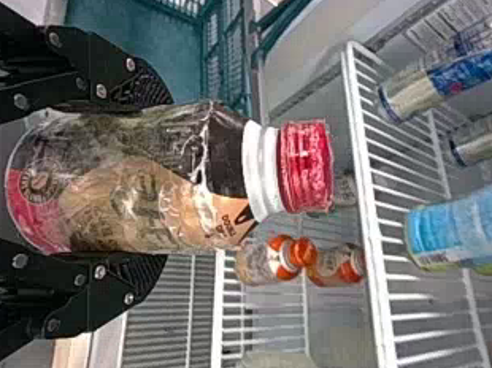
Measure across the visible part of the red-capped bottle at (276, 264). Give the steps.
Real span ≈ 5.8 cm
Opposite edges: (273, 239), (278, 281)
Apparent span = √((278 - 273)² + (281 - 239)²) = 42 px
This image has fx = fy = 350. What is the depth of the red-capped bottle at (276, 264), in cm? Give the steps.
Distance = focal length · real span / apparent span = 350 · 5.8 / 42 = 48.3 cm
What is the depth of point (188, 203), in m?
0.12
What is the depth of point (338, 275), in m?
0.56
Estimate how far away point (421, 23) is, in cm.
37.9
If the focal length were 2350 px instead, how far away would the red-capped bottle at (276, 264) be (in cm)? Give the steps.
Distance = focal length · real span / apparent span = 2350 · 5.8 / 42 = 324.5 cm
